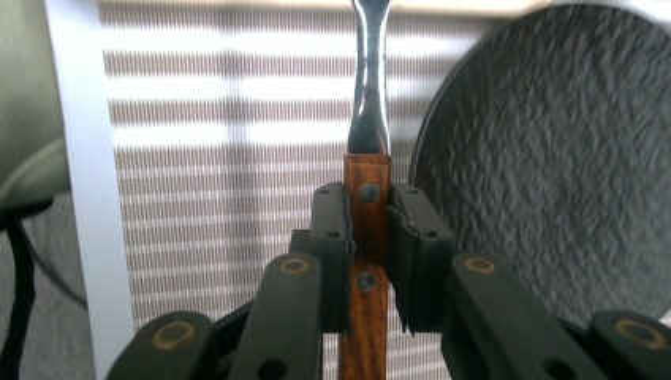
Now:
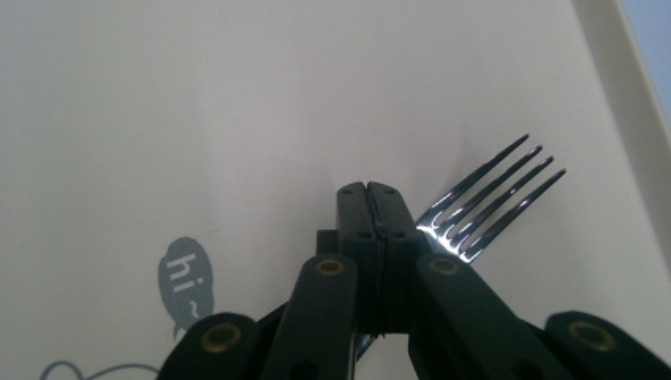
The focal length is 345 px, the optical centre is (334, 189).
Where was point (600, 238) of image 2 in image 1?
out of view
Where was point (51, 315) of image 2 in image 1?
out of view
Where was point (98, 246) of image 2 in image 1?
out of view
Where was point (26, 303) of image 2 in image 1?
out of view
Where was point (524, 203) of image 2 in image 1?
out of view
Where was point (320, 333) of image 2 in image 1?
on the gripper
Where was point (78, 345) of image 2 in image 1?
out of view
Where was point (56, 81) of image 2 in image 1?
out of view
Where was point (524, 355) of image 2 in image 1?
on the gripper
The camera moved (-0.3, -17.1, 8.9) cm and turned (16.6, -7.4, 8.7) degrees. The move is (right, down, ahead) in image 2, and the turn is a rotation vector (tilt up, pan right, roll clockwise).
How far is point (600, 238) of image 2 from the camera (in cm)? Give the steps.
Same point in image 1: out of view, so can't triangulate
Depth ≈ 13.2 cm
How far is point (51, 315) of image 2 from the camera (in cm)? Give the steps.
Same point in image 1: out of view, so can't triangulate
Depth ≈ 11.5 cm
